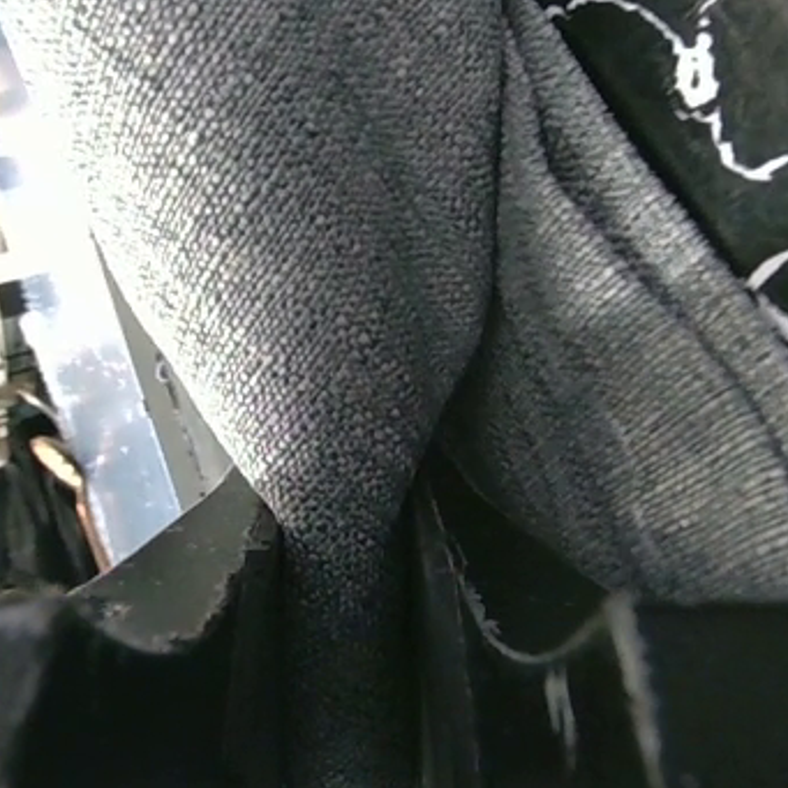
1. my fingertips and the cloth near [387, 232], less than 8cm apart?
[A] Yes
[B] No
[A] Yes
